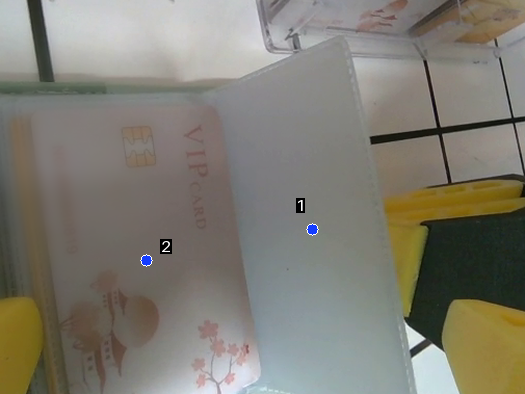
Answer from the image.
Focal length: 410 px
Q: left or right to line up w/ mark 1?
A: right
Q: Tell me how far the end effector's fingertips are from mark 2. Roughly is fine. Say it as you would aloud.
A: three centimetres
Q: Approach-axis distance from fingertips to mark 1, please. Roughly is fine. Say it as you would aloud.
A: two centimetres
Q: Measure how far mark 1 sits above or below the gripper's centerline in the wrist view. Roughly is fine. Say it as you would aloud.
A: one centimetre up
